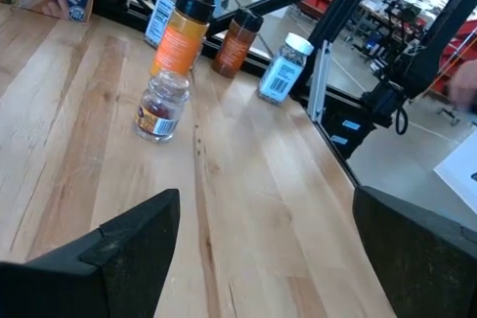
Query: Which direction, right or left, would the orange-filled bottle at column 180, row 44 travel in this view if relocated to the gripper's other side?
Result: Right.
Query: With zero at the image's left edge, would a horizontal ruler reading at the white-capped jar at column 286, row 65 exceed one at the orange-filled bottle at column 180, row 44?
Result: Yes.
